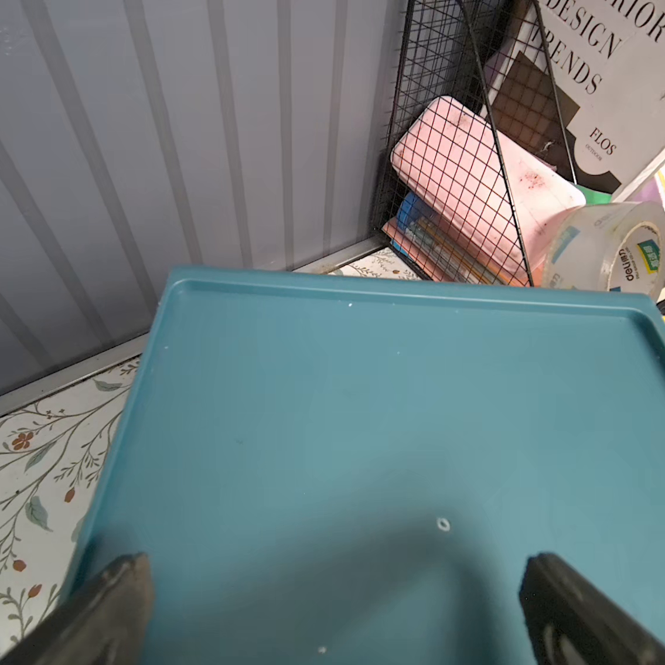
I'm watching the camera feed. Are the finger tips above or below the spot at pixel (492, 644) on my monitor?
Above.
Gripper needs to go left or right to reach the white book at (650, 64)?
Right.
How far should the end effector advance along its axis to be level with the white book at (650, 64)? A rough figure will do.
Approximately 29 centimeters.
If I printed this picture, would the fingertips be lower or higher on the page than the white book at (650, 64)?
Lower.
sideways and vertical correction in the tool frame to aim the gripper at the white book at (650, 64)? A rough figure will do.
24 centimeters to the right / 13 centimeters up.
